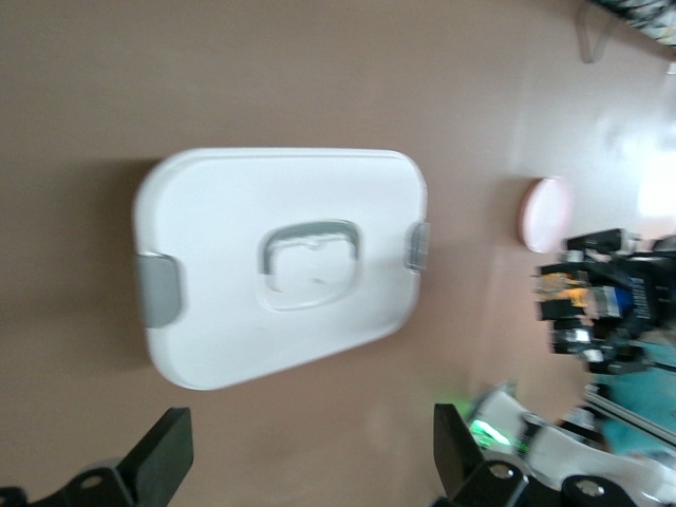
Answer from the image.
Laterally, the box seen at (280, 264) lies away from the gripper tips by 5 cm left.
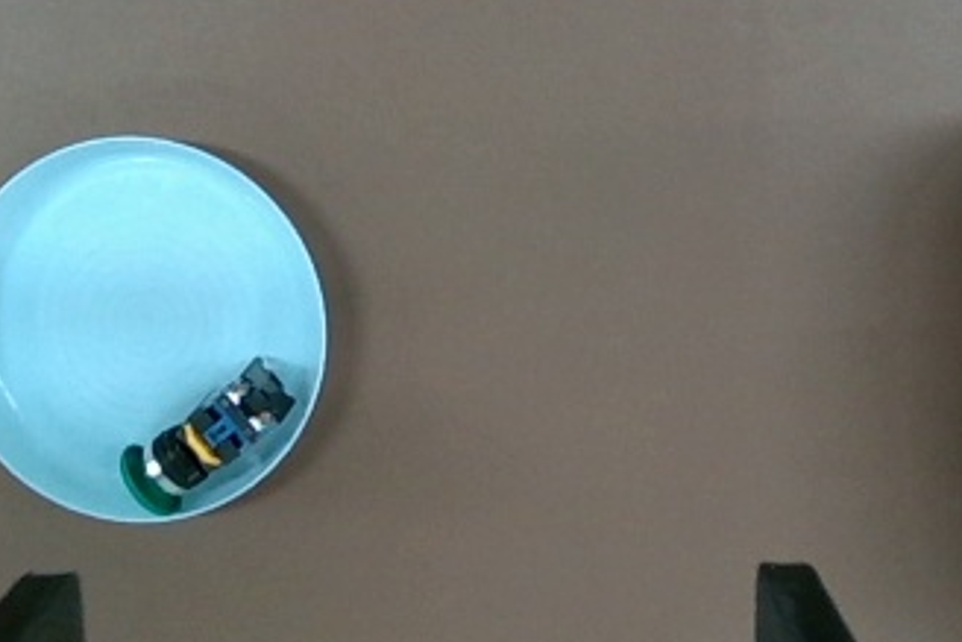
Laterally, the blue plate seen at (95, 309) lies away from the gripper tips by 19 cm left.
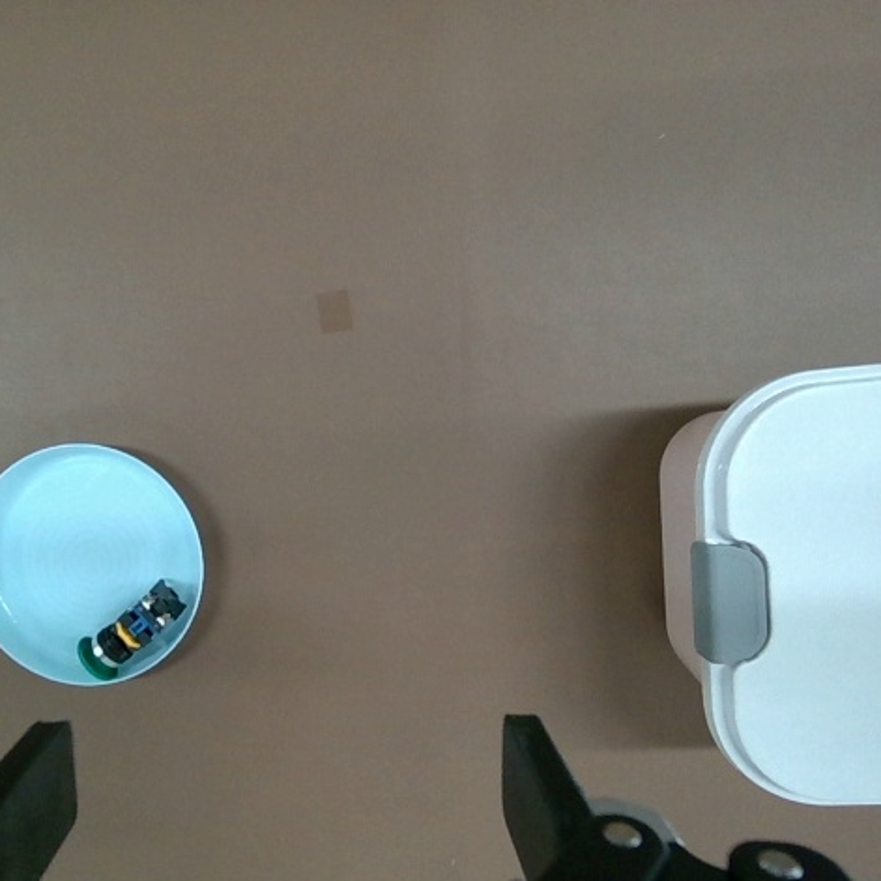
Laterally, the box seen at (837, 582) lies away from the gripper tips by 27 cm right.
